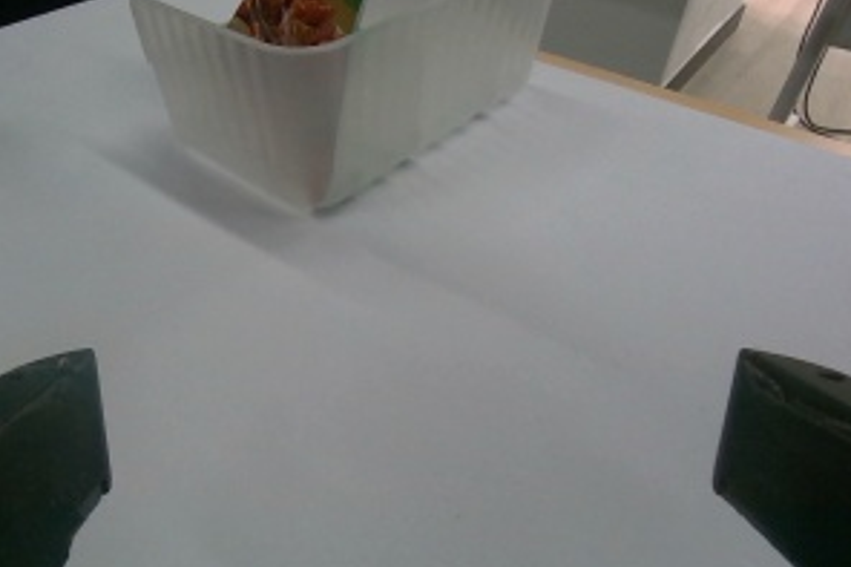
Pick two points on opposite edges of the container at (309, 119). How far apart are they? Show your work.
True size ≈ 20.7 cm
Opposite edges: (167, 103), (506, 95)
Size in the image = √((506 − 167)² + (103 − 95)²) = 339 px
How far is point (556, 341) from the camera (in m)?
0.27
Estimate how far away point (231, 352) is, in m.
0.27
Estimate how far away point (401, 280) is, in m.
0.29
